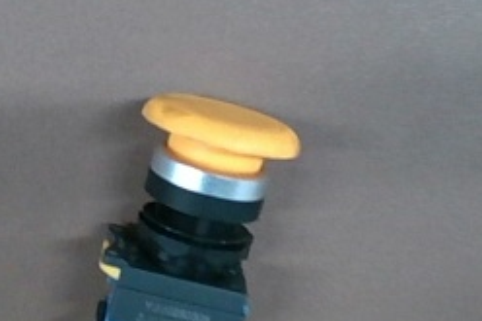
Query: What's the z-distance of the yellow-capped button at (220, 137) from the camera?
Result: 17.2 centimeters
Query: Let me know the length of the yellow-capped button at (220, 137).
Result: 3.7 centimeters
